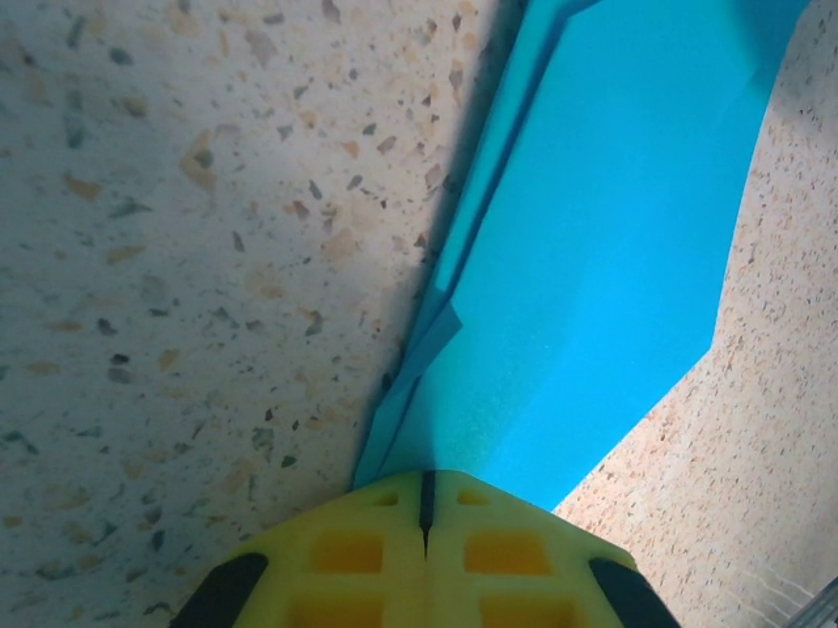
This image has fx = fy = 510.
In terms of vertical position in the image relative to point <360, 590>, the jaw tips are further up.
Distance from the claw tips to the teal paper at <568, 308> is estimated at 5cm.
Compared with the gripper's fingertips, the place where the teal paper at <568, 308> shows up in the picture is higher.
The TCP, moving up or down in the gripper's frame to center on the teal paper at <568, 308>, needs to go 3cm up.
